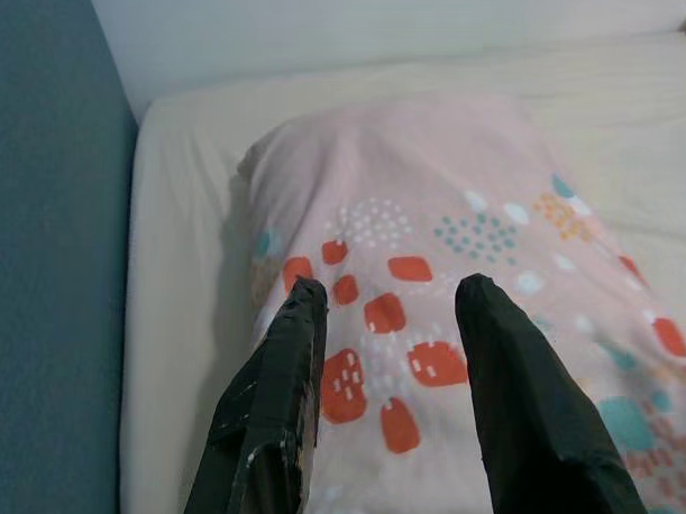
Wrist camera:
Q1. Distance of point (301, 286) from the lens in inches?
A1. 4 inches

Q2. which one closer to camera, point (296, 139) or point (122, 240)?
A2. point (296, 139)

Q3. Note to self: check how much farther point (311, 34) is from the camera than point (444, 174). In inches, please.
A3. 18 inches

